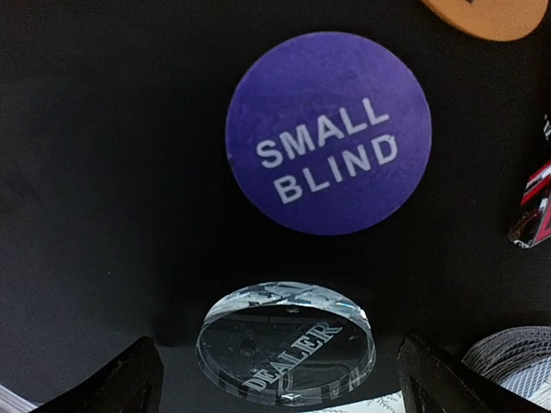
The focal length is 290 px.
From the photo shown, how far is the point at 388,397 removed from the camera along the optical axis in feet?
0.350

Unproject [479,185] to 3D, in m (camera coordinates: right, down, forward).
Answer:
(0.054, -0.005, 0.066)

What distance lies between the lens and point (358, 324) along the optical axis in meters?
0.080

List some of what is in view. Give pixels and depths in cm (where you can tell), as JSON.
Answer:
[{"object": "purple small-blind disc", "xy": [328, 144], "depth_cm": 6.3}, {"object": "orange disc", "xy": [491, 15], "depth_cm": 4.7}, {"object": "clear dealer disc", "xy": [286, 342]}, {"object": "red-edged triangle", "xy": [535, 205]}]

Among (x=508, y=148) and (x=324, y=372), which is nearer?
(x=508, y=148)

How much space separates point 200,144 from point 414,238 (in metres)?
0.061

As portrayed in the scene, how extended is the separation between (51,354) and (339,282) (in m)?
0.164

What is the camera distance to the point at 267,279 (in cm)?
8.2

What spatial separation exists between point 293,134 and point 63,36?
69 mm

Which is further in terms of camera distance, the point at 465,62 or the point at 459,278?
the point at 459,278

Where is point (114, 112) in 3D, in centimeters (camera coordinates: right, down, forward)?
(-4.2, -2.4, 6.5)

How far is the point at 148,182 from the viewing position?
0.072 m

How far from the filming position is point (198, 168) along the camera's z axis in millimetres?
69

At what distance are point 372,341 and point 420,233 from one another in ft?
0.125

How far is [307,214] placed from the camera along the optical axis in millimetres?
70

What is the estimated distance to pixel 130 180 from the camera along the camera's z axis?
0.236 ft

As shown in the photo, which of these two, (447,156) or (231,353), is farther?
(231,353)

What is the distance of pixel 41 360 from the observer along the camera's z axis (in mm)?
124
